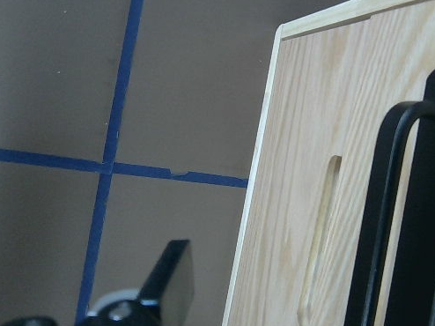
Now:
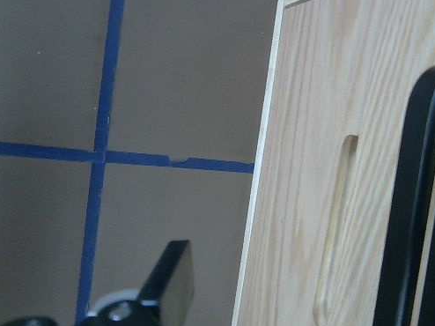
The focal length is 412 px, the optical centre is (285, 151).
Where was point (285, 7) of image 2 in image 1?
[282, 39]
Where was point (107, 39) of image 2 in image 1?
[121, 62]
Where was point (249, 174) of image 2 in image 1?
[243, 189]
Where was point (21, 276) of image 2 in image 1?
[28, 276]
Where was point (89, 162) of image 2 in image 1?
[97, 172]
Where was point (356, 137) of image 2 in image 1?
[340, 158]
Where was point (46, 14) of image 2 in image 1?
[67, 38]
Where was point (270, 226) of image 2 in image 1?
[261, 237]
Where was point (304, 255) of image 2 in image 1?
[291, 263]
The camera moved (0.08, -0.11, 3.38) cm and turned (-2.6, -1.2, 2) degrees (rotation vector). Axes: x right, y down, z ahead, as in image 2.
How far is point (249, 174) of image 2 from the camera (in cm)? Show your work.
In image 1: (243, 189)
Lens distortion: small
With the camera's turn undone = (243, 189) rotated by (2.6, 1.2, -2) degrees = (253, 171)
Shift in x = 253 - 249 = 4 px, too small to triangulate
Depth ~ 38.4 cm
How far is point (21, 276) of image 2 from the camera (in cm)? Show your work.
In image 1: (28, 276)
Lens distortion: small
With the camera's turn undone = (28, 276) rotated by (2.6, 1.2, -2) degrees = (47, 263)
Shift in x = 47 - 21 = 26 px
Pixels from centre = 47 - 285 = -238 px
Depth = (focal length * move right - pixels from centre * move ahead) / shift = (412 * 0.08 - (-238) * 3.38) / 26 = (32.96 - (-804.44)) / 26 = 837.4 / 26 = 32.2 cm
